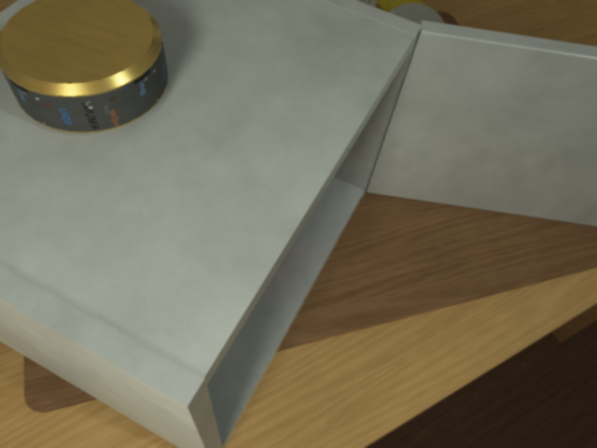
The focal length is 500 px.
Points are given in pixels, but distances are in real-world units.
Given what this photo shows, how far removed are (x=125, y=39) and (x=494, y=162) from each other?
330mm

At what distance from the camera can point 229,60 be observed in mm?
319

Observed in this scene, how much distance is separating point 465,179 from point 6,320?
0.389 m

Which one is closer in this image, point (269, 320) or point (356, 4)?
point (356, 4)

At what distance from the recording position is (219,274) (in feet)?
0.781

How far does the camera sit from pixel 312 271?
0.447 metres

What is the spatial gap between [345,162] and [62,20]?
27.6 cm

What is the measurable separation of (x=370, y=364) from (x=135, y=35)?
304 millimetres

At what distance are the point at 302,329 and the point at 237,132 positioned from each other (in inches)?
8.11

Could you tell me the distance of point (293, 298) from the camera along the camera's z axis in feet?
1.414

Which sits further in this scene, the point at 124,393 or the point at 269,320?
the point at 269,320

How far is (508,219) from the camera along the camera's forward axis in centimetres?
51.3

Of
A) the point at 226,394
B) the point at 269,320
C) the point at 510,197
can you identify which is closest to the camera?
the point at 226,394

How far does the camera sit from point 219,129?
28.7cm

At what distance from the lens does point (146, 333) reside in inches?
8.65

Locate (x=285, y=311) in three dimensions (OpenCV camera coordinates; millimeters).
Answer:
(-11, 73, 424)

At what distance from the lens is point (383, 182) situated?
1.626ft

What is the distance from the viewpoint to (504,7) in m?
0.717

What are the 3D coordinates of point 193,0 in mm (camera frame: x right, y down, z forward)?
(-73, -154, 348)

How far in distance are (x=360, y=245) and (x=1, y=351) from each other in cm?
31.7

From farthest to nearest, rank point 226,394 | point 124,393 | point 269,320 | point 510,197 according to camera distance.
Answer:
1. point 510,197
2. point 269,320
3. point 226,394
4. point 124,393

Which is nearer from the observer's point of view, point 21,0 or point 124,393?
point 124,393

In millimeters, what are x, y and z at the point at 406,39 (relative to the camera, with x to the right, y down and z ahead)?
(74, -126, 345)
